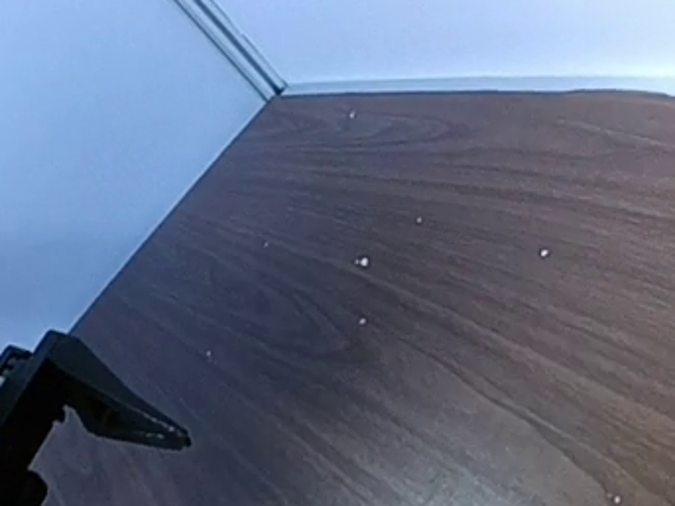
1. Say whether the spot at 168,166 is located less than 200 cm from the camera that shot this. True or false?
true
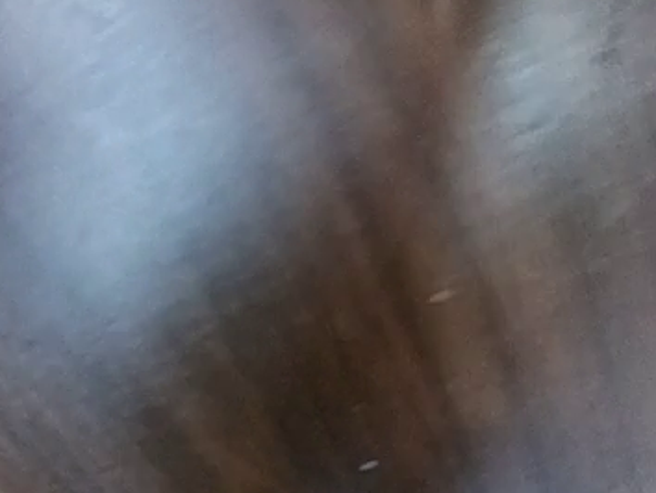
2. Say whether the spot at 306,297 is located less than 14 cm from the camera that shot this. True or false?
true
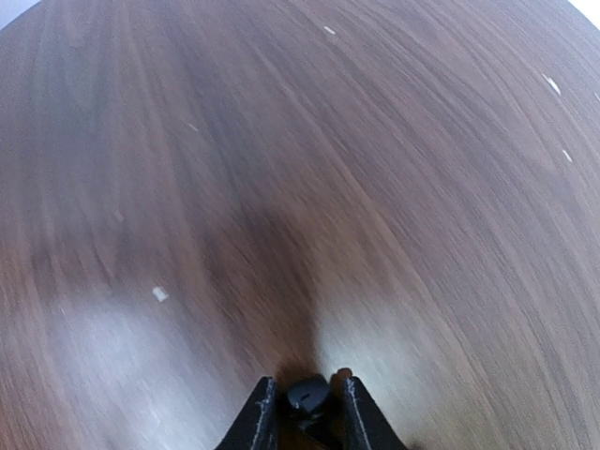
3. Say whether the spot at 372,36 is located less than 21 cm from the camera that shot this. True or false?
true
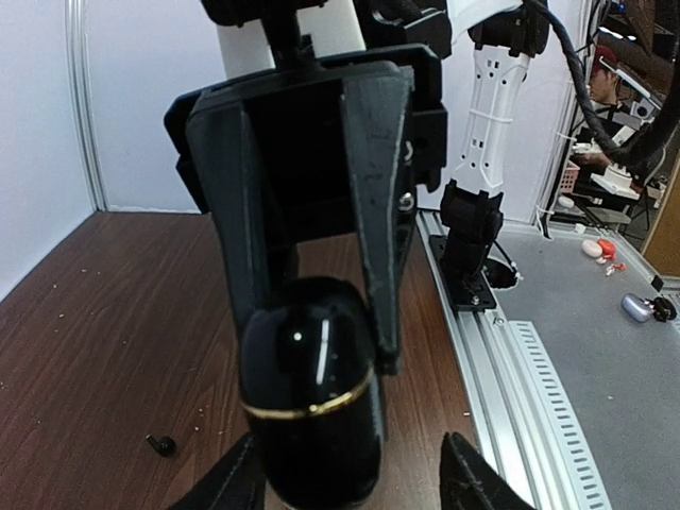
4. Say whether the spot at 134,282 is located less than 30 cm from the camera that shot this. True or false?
false
